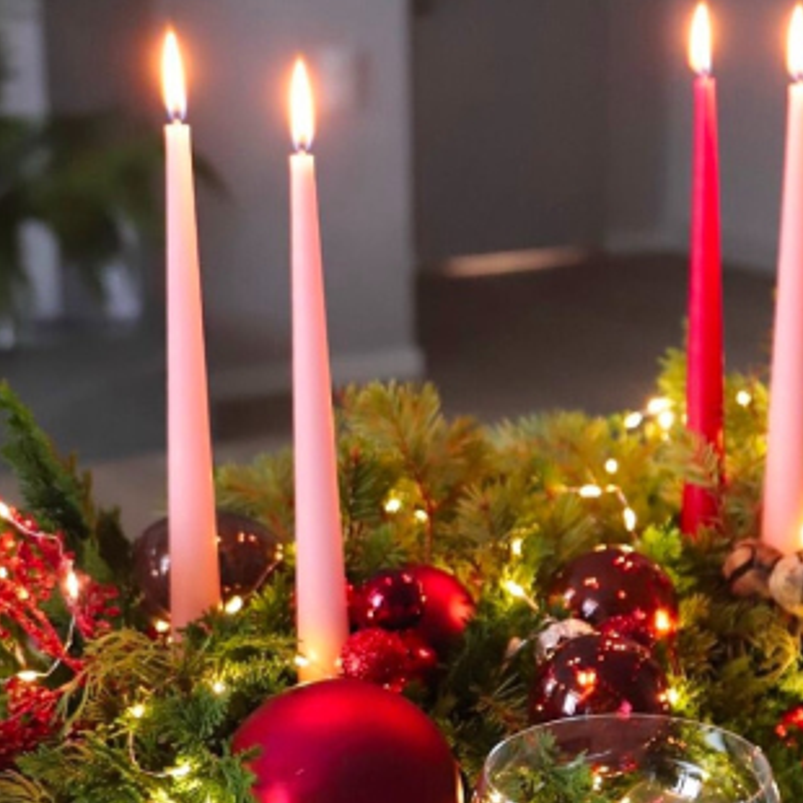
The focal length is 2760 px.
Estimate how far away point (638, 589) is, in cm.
102.3
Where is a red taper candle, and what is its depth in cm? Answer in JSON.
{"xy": [703, 286], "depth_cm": 110.0}
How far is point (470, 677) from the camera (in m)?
1.024
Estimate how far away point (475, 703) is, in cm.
102.1
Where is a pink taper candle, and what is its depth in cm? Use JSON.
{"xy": [312, 415], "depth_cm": 96.5}
